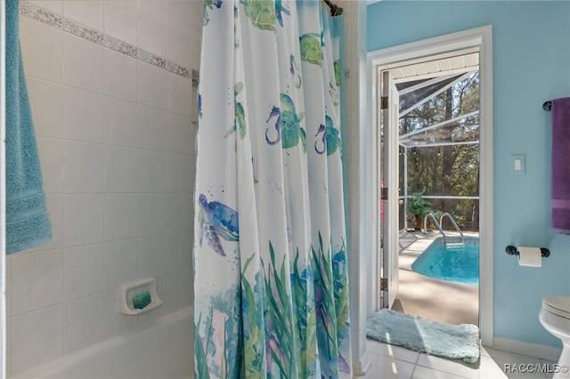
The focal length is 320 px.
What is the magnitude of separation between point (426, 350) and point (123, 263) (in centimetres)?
194

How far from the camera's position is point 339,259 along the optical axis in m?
1.51

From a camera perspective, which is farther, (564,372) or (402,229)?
(402,229)

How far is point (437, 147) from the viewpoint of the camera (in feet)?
22.4

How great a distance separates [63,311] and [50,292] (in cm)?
10

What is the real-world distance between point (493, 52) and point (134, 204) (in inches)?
94.8

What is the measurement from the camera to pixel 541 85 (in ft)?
6.48

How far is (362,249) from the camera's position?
1851 millimetres

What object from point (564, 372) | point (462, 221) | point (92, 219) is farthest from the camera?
point (462, 221)

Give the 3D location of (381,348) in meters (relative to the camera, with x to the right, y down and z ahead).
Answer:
(0.66, 1.09, 2.16)

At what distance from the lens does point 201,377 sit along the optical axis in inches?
36.0

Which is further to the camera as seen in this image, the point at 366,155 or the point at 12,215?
the point at 366,155

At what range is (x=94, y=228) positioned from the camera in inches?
51.8

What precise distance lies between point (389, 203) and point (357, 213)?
110 cm

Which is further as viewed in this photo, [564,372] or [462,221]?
[462,221]

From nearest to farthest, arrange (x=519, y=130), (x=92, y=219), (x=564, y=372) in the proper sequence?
(x=92, y=219)
(x=564, y=372)
(x=519, y=130)

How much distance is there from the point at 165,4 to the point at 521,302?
8.98 feet

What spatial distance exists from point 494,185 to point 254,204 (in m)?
1.89

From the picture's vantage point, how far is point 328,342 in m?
1.40

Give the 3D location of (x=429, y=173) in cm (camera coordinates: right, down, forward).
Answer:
(319, -34, 696)

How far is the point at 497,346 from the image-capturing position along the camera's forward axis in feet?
6.94

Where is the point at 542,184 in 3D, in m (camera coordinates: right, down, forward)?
(1.61, -0.03, 1.97)

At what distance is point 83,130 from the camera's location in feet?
4.17
